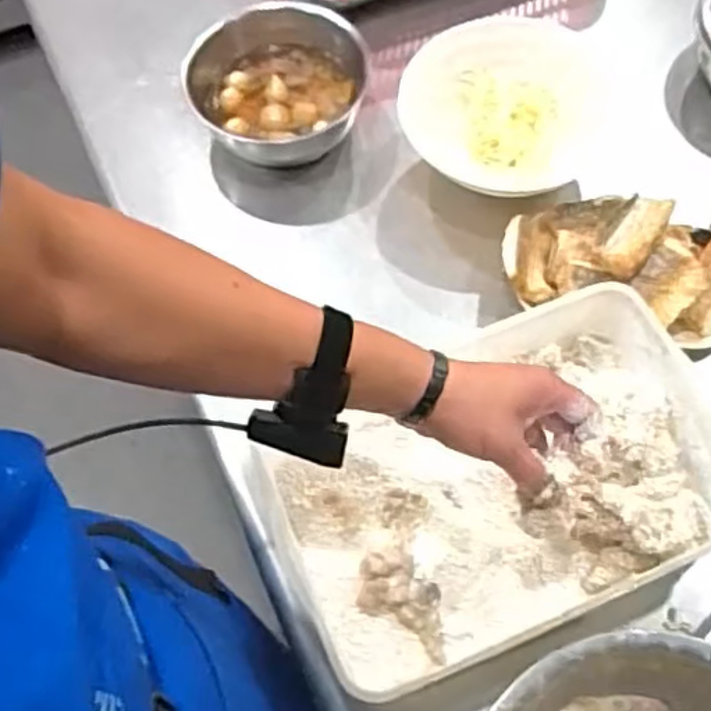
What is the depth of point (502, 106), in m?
0.84
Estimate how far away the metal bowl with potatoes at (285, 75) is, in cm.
88.1
